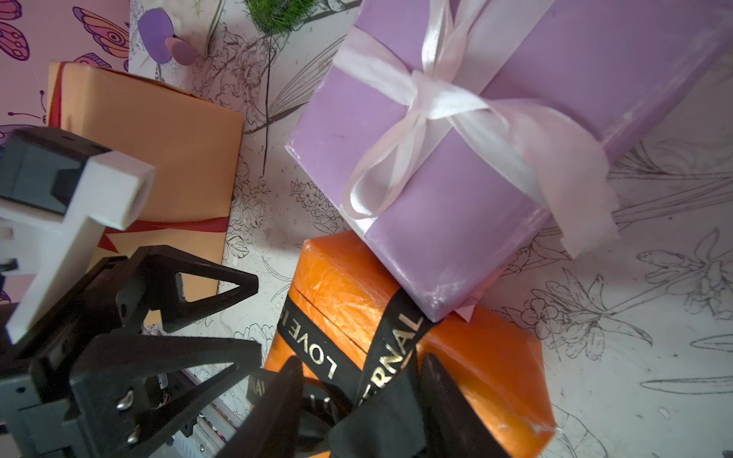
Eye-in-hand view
Question: Give the depth of the black bow @ (376, 425) relative to the camera.
Answer: ~4.3 in

Question: How distant is the orange box @ (488, 356) from the black bow @ (376, 425)?
Answer: ~2.2 in

Question: Figure out whether the point at (327, 359) or the point at (538, 199) is nearer the camera.
Answer: the point at (538, 199)

